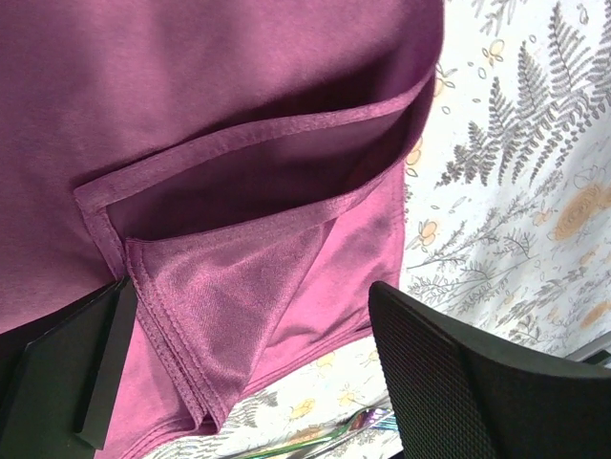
- How far in front of the tool tip does the cloth at (206,123) sit along the tool axis, ignoring sideways offset (cm)?
- 3.1 cm
- The cloth at (206,123) sits on which side of the fingers, left or right?
- Left
